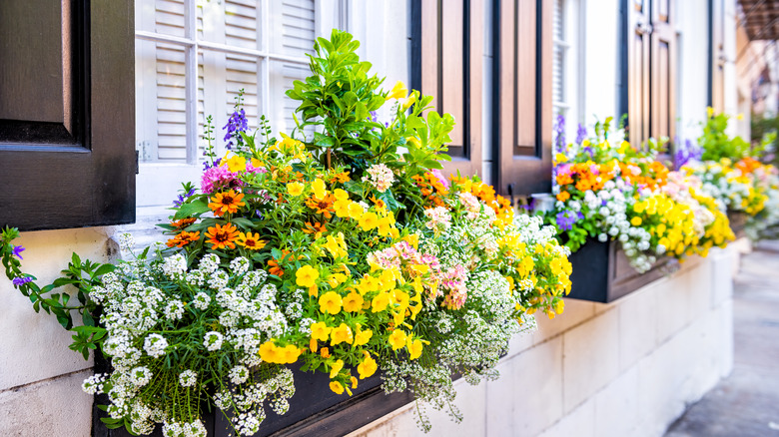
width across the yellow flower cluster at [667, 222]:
32.3 cm
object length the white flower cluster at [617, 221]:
44.1 cm
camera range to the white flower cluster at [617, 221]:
369.6 cm
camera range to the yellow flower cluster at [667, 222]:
383.0 cm
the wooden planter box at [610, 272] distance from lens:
378.0 cm
